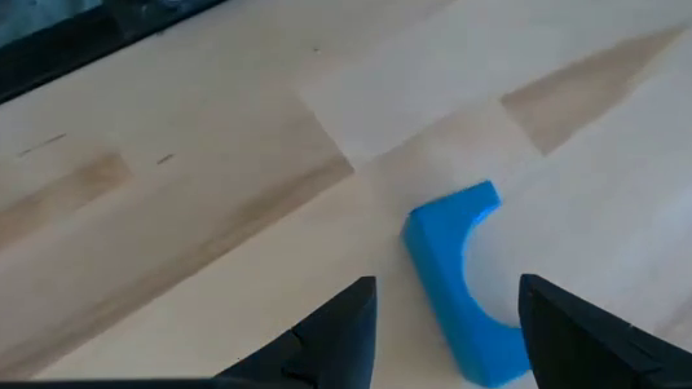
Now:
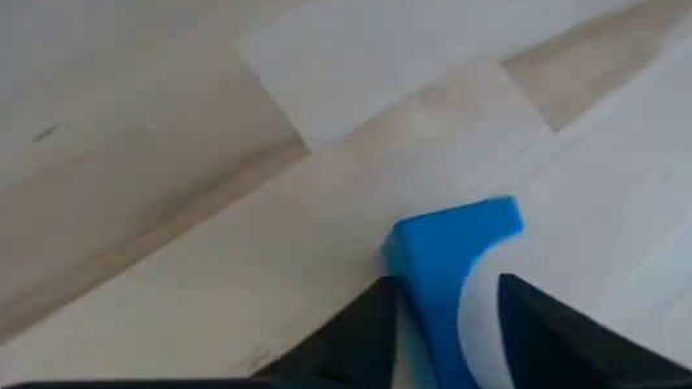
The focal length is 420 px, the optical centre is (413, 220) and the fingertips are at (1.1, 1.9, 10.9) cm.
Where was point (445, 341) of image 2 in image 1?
[456, 287]
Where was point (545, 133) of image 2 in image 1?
[535, 155]
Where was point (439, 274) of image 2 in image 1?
[444, 242]
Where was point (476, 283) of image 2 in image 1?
[473, 247]
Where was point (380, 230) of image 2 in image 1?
[400, 218]
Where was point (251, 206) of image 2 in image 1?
[309, 209]
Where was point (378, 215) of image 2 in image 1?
[401, 210]
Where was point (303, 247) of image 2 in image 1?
[346, 236]
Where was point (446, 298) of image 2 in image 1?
[452, 259]
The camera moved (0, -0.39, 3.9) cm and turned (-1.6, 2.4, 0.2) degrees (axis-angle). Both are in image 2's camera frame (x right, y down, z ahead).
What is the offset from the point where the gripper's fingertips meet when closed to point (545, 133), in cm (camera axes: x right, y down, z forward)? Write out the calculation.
Same point in image 1: (535, 155)
Lens distortion: small
Without the rotation = (535, 155) rotated by (1.6, -2.4, -0.2) degrees = (516, 143)
Disparity in x = 516 - 545 = -29 px
Pixels from centre = 516 - 413 = 103 px
Depth = (focal length · move right - pixels from centre · move ahead) / disparity = (420 · 0 - 103 · 3.9) / (-29) = (0 - 401.7) / (-29) = -401.7 / (-29) = 13.9 cm
Right of the camera = (x - centre x) · depth / focal length = (545 - 413) · 13.9 / 420 = 4.4 cm
Down from the camera = (y - centre y) · depth / focal length = (133 - 220) · 13.9 / 420 = -2.9 cm
From the fingertips = (right, down, depth) - fingertips = (4.4, -2.9, 13.9) - (1.1, 1.9, 10.9) = (3.3, -4.8, 3.0) cm
Would the fingertips close on that exact spot? no
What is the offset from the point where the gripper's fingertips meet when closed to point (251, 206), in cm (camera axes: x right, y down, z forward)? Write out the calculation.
Same point in image 1: (309, 209)
Lens distortion: small
Without the rotation = (309, 209) rotated by (1.6, -2.4, -0.2) degrees = (290, 197)
Disparity in x = 290 - 251 = 39 px
Pixels from centre = 290 - 413 = -123 px
Depth = (focal length · move right - pixels from centre · move ahead) / disparity = (420 · 0 - (-123) · 3.9) / 39 = (0 - (-479.7)) / 39 = 479.7 / 39 = 12.3 cm
Right of the camera = (x - centre x) · depth / focal length = (251 - 413) · 12.3 / 420 = -4.7 cm
Down from the camera = (y - centre y) · depth / focal length = (206 - 220) · 12.3 / 420 = -0.4 cm
From the fingertips = (right, down, depth) - fingertips = (-4.7, -0.4, 12.3) - (1.1, 1.9, 10.9) = (-5.8, -2.3, 1.4) cm
Would the fingertips close on that exact spot? no
